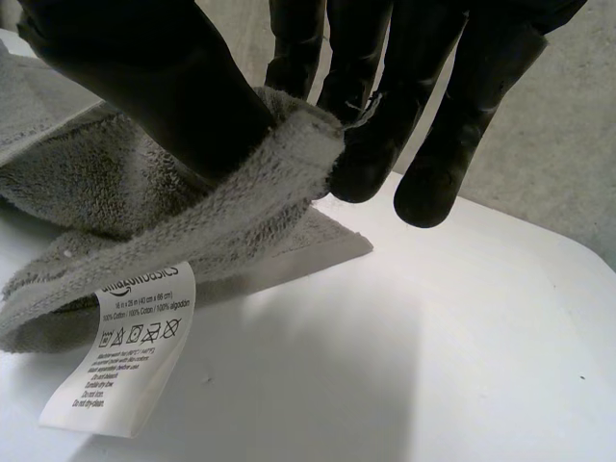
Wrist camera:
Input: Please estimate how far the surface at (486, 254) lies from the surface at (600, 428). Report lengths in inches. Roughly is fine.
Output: 8
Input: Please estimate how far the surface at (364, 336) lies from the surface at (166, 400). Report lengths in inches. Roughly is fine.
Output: 4
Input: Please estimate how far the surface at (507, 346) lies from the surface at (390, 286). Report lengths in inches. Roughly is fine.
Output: 3
